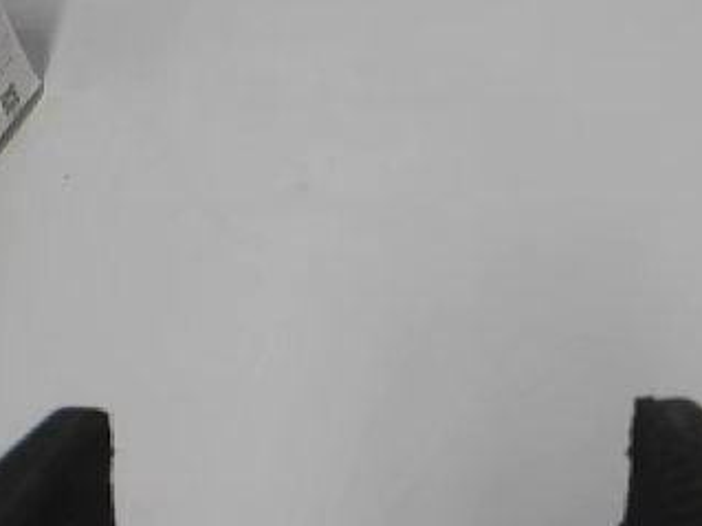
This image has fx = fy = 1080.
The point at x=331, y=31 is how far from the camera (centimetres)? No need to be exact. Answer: 52 centimetres.
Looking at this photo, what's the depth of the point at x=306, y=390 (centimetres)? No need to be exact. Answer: 40 centimetres.
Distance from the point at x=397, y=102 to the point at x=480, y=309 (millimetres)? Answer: 117 millimetres.
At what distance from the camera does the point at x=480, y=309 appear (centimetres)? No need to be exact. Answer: 42 centimetres.
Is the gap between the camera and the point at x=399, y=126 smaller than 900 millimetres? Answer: Yes.
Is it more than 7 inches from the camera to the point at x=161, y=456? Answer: Yes.
